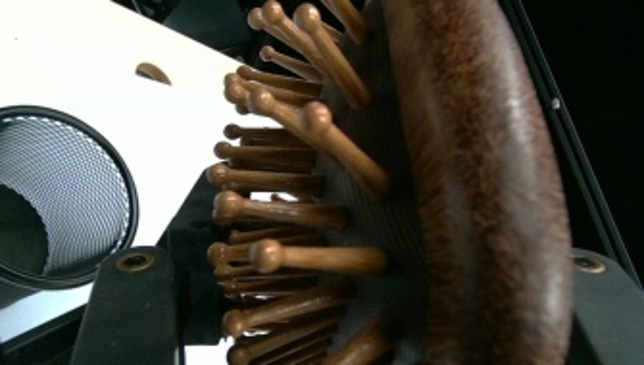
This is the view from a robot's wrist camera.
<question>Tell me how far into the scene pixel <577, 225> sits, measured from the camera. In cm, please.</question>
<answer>Maybe 103.5 cm.</answer>
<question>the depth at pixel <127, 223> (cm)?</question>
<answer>Maybe 22.3 cm.</answer>
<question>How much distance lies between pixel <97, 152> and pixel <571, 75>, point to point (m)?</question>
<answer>approx 1.138 m</answer>
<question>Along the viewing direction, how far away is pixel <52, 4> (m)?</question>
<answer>Looks like 0.366 m.</answer>
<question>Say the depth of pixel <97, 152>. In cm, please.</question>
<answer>I'd say 22.7 cm.</answer>
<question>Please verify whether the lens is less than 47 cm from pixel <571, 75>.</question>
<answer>no</answer>
